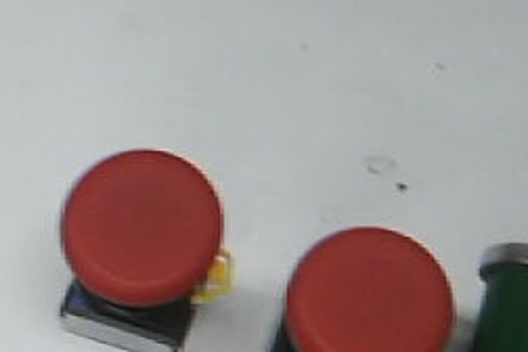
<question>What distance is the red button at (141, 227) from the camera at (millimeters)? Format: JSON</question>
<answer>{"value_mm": 236}</answer>
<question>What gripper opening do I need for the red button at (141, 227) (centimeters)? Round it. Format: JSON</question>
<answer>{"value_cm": 4}</answer>
